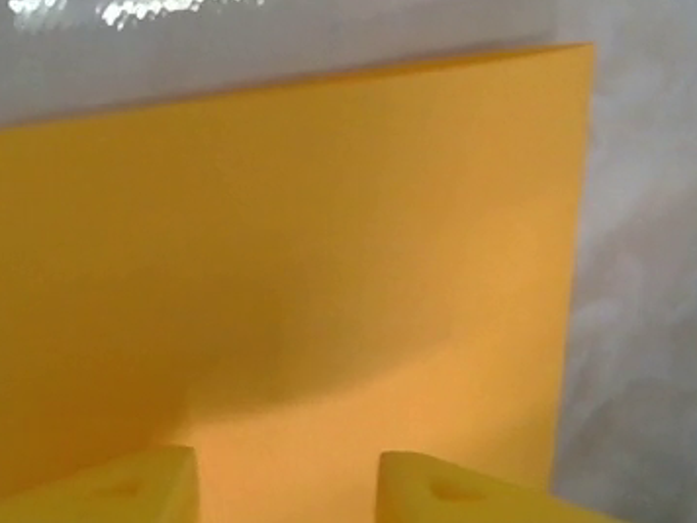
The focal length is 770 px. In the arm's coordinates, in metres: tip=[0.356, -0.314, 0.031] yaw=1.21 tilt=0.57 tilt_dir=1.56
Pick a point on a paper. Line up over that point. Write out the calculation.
Paper: at (292, 281)
Where the gripper would land: (241, 436)
Gap right in the image ≈ 0.007 m
Gap up in the image ≈ 0.022 m
Image right, in the arm's axes = (cos(yaw), sin(yaw)) = (cos(1.21), sin(1.21)) = (0.353, 0.936)
Image up, in the arm's axes = (-sin(yaw), cos(yaw)) = (-0.936, 0.353)
Move = gap right · image right + gap up · image up = 0.007 · (0.353, 0.936) + 0.022 · (-0.936, 0.353) = (-0.018, 0.014) m
New position = tip + move = (0.356, -0.314) + (-0.018, 0.014) = (0.338, -0.300) m
Distance to move = √((-0.018)² + 0.014²) = 0.023 m
Lined up before the move (within 0.02 m)? 0.023 ≥ 0.02, so no
